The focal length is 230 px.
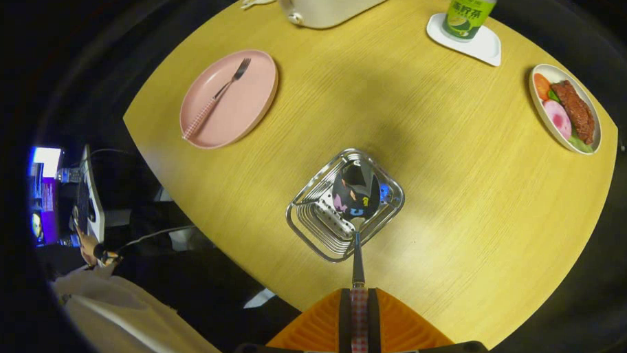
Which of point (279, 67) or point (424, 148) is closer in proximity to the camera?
point (424, 148)

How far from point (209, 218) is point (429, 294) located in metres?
0.373

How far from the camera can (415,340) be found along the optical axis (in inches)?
2.48

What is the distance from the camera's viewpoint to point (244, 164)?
343 mm

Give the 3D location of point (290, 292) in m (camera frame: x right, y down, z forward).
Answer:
(-0.044, 0.197, 0.298)

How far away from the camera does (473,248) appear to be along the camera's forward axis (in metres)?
0.232

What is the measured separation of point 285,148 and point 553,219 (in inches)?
17.22

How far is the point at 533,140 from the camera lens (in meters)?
0.213

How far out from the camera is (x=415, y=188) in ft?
0.872

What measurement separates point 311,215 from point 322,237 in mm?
35

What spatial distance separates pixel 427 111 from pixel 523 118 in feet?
0.532

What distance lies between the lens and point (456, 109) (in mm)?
257

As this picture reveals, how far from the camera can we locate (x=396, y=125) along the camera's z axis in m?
0.282

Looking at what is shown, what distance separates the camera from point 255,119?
1.042ft

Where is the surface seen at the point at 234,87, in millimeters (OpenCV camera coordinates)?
(-150, -186, 362)

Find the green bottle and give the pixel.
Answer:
(468, 7)

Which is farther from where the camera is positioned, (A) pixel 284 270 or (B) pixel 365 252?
(A) pixel 284 270
